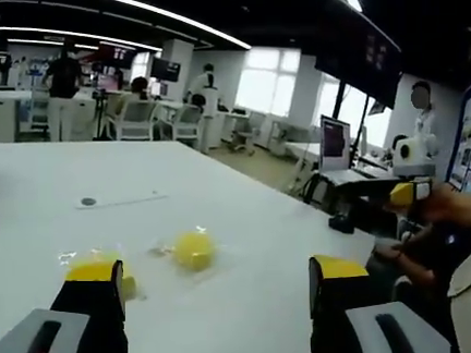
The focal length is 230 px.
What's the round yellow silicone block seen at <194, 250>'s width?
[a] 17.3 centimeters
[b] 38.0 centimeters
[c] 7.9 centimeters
c
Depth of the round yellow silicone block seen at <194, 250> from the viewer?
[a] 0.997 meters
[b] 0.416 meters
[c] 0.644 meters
b
